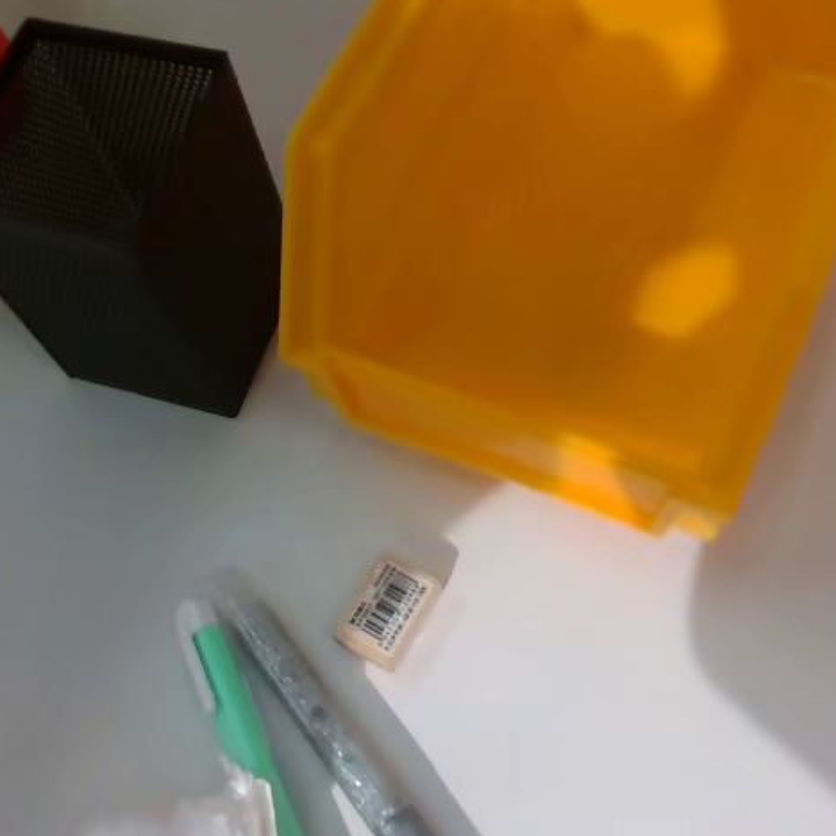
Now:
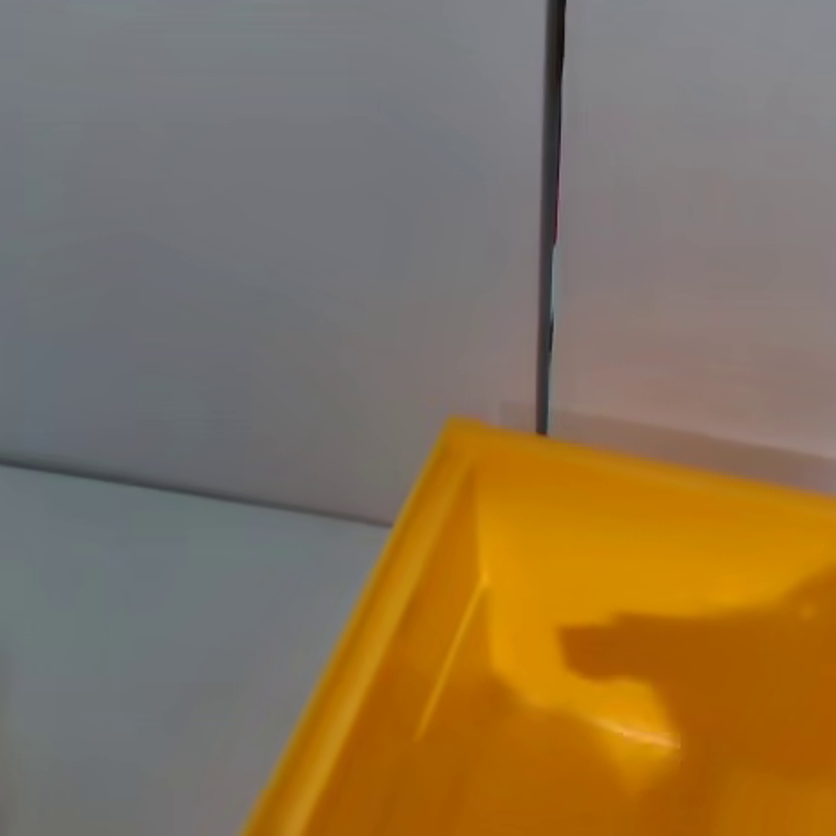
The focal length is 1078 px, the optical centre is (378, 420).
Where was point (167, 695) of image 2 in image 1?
[304, 39]
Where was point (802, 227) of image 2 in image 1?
out of view
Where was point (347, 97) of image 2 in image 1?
out of view
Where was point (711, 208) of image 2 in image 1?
out of view
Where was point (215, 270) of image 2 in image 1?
out of view
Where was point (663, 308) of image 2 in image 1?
out of view
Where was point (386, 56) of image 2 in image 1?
out of view
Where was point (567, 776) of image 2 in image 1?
[630, 81]
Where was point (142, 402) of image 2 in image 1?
out of view
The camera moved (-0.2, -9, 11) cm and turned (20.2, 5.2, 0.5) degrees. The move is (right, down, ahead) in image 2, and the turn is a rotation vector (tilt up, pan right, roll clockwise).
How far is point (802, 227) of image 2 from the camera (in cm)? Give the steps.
In image 1: out of view, so can't triangulate
Depth by eye ≈ 29.6 cm
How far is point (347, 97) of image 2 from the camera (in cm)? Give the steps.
In image 1: out of view, so can't triangulate
Depth by eye ≈ 31.1 cm
